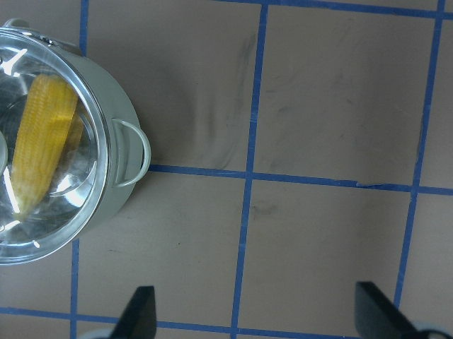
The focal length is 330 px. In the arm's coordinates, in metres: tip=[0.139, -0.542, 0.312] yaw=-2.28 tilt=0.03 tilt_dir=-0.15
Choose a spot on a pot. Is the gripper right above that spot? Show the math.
Pot: at (51, 201)
Going straight down, the gripper lands at: (241, 196)
Error right in the image ≈ -0.233 m
Error up in the image ≈ 0.008 m
Image right, in the arm's axes = (cos(yaw), sin(yaw)) = (cos(-2.28), sin(-2.28)) = (-0.651, -0.759)
Image up, in the arm's axes = (-sin(yaw), cos(yaw)) = (0.759, -0.651)
Move = error right × image right + error up × image up = -0.233 × (-0.651, -0.759) + 0.008 × (0.759, -0.651) = (0.158, 0.172) m
Goal = tip + move = (0.139, -0.542) + (0.158, 0.172) = (0.297, -0.370) m
Length of the move = √(0.158² + 0.172²) = 0.234 m
Lined up (within 0.02 m)? 0.234 ≥ 0.02, so no
